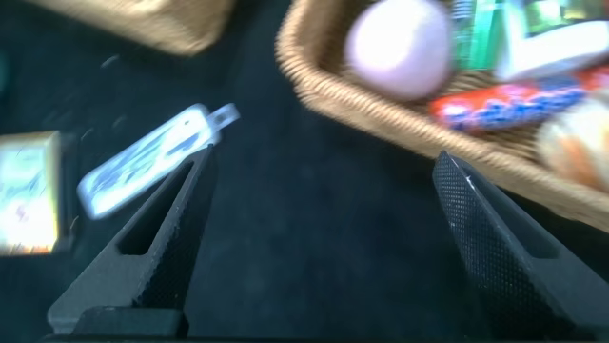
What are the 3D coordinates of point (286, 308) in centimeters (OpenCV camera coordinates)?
(-1.2, 10.5, 24.2)

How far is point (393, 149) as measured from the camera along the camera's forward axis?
0.771 feet

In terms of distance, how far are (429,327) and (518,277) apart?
17.0 cm

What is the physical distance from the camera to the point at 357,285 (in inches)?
9.23

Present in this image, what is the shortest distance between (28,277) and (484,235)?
36.7 cm

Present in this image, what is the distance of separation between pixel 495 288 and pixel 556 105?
15.8cm

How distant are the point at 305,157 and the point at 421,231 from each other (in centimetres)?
10.3

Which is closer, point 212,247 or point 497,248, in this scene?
point 497,248

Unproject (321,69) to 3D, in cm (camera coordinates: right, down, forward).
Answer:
(1.4, -7.9, 23.2)

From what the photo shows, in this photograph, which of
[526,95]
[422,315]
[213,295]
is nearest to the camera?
[526,95]

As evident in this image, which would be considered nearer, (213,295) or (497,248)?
(497,248)

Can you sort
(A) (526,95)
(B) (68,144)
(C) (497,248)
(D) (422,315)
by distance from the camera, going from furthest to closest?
(B) (68,144) → (D) (422,315) → (A) (526,95) → (C) (497,248)

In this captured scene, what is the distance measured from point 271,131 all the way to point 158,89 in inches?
4.35

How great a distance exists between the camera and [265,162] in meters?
0.251

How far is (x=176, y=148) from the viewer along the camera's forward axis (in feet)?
0.830

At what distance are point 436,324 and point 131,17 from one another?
1.066ft

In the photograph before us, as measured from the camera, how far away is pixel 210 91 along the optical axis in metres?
0.261

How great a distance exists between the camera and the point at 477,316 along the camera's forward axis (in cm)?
22.0

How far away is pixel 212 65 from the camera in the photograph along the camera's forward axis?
0.859ft

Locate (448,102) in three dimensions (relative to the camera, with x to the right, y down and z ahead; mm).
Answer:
(96, -47, 201)

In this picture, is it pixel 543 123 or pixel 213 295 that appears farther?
pixel 213 295

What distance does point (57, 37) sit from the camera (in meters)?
0.289

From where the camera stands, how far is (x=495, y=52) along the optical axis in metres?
0.195
